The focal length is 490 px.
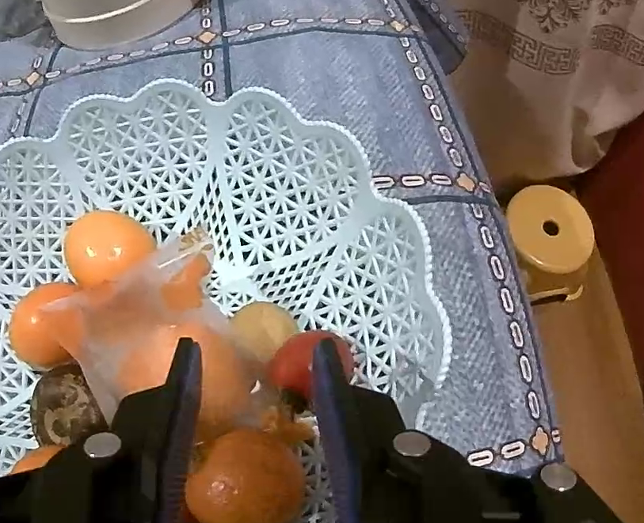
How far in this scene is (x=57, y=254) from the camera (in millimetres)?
207

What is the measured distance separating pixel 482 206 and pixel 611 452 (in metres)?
0.858

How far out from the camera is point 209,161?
0.684 ft

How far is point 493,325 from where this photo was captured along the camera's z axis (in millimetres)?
207

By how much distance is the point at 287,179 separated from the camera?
0.200 m

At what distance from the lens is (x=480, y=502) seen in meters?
0.070

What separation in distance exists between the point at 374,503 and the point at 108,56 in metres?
0.312

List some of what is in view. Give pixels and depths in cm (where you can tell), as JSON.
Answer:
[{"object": "tangerine", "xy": [245, 492], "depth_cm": 13.4}, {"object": "clear plastic bag", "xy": [162, 346]}, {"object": "dark brown fruit", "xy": [63, 406], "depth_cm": 16.1}, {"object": "red fruit", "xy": [296, 358], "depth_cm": 16.3}, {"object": "yellow stool", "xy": [550, 229], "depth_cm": 89.2}, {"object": "basket", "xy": [177, 118], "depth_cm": 20.1}]

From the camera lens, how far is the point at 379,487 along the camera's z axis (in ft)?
0.257

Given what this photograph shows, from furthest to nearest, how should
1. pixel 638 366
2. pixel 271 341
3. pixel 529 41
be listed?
pixel 638 366, pixel 529 41, pixel 271 341

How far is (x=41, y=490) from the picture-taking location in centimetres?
6.1

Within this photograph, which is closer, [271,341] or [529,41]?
[271,341]

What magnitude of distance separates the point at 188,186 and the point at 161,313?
0.081 metres

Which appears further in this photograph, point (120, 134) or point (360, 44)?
point (360, 44)

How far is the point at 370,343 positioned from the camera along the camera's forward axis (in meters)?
0.175

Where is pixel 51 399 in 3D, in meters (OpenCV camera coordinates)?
(-0.102, 0.056, 0.163)

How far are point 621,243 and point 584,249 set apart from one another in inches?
5.22

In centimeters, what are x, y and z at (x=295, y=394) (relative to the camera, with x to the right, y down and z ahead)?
(-0.8, 4.6, 16.3)
